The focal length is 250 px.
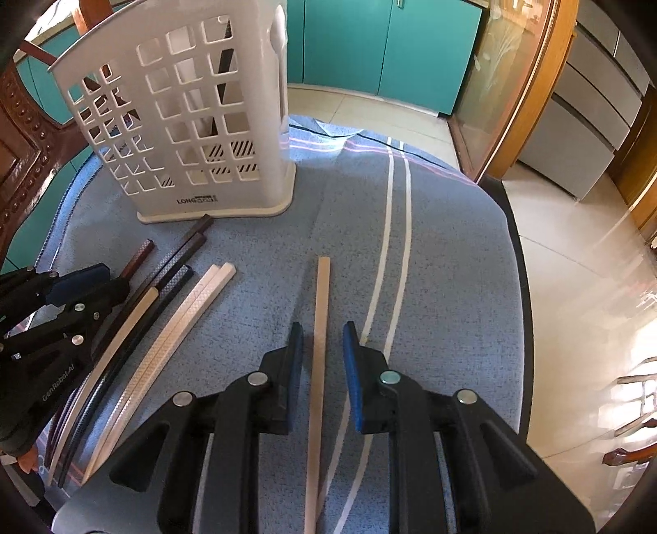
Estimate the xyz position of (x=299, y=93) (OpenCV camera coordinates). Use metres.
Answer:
(-0.135, -0.948, 1.148)

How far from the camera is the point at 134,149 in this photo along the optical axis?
0.356 ft

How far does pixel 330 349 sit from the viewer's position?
0.12 m

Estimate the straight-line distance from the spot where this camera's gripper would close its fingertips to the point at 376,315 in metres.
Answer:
0.03

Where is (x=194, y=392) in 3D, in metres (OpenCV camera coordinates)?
(-0.068, 0.065, 0.108)

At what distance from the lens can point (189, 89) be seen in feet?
0.28

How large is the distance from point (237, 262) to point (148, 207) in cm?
9.3

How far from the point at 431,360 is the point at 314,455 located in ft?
0.25

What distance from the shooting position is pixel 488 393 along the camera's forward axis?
0.10 meters

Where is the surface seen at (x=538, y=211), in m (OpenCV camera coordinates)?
(1.020, -0.266, 0.865)

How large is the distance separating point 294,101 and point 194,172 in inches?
49.17

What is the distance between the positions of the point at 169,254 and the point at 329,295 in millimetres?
111

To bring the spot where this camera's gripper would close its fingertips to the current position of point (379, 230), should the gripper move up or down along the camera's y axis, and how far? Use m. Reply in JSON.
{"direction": "up", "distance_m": 0.060}

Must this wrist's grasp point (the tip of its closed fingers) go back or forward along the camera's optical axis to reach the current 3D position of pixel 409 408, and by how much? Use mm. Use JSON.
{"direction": "back", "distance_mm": 67}

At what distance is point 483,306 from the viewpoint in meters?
0.13

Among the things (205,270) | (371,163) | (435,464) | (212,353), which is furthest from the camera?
(371,163)

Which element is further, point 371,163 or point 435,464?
point 371,163

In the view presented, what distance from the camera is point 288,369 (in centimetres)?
8.6

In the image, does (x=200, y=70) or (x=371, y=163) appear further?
(x=371, y=163)

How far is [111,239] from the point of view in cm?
15.5

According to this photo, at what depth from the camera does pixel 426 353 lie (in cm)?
11.7

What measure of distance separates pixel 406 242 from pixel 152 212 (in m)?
0.19

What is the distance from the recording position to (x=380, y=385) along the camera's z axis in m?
0.07

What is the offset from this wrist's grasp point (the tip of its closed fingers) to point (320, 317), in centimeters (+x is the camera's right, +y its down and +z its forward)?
(-0.4, -1.1, 0.0)

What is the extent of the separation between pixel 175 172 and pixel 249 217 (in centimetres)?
6.1

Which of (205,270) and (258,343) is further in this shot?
(205,270)

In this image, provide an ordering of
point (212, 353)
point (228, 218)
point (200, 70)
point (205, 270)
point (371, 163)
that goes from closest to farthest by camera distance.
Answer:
point (200, 70), point (212, 353), point (205, 270), point (228, 218), point (371, 163)
